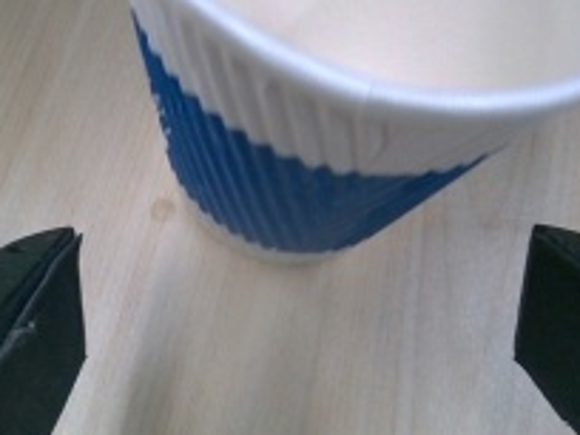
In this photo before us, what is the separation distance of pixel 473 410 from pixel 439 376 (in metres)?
0.010

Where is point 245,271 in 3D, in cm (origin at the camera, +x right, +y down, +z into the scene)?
(-1.1, 1.3, 14.4)

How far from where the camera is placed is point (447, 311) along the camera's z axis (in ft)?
0.493

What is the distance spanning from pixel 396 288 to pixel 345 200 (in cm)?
6.4

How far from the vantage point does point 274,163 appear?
8.4 cm

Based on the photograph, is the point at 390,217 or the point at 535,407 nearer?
the point at 390,217

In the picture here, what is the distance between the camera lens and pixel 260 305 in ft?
0.466

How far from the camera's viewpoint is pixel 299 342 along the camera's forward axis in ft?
0.462

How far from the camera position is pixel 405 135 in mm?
70

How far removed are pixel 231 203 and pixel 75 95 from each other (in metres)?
0.070

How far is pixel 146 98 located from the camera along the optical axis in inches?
6.17

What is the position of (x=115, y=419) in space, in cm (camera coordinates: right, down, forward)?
(-3.7, 4.3, 12.7)

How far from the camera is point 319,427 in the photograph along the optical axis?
13.4 cm

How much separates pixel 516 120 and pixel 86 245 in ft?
0.334

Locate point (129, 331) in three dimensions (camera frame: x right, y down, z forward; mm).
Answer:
(-36, 25, 134)

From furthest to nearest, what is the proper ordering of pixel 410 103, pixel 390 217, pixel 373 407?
pixel 373 407
pixel 390 217
pixel 410 103

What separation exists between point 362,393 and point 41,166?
92 millimetres

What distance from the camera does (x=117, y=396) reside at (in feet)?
0.423

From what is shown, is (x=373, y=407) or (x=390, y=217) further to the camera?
(x=373, y=407)

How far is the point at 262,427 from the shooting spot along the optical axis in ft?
0.434

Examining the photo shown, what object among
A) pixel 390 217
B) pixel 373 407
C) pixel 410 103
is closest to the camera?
pixel 410 103

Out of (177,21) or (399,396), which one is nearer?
(177,21)
